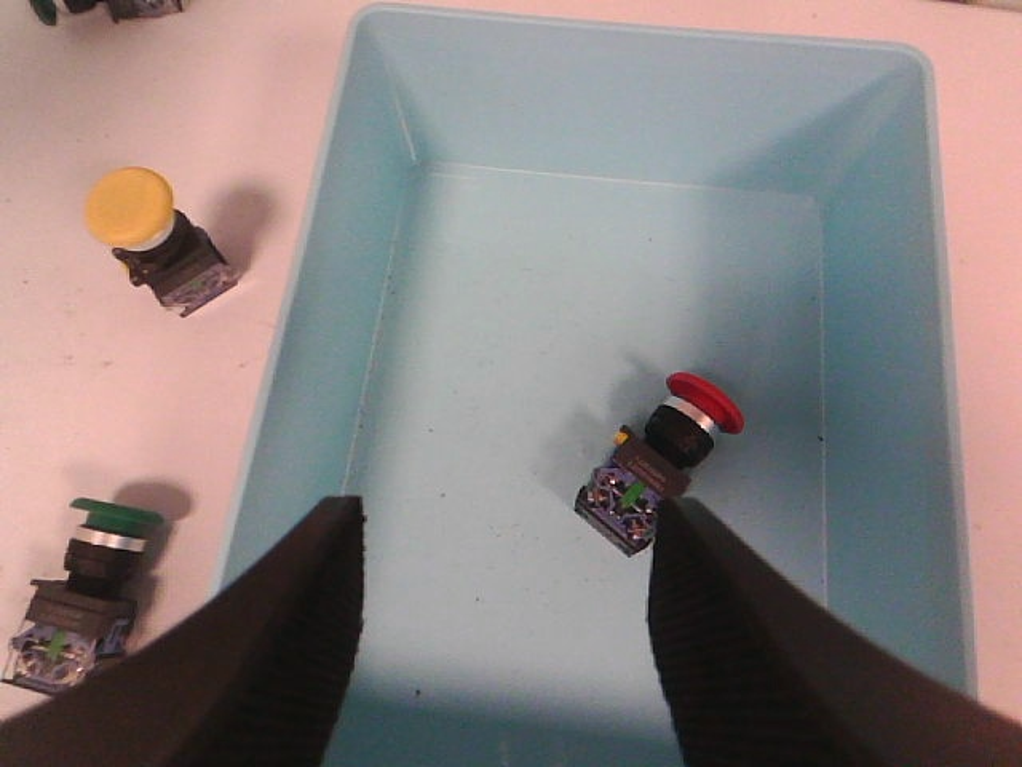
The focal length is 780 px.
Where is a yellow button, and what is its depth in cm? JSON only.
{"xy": [130, 206], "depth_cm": 33.6}
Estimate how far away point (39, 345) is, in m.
0.40
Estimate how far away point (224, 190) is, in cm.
42.5
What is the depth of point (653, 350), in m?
0.38
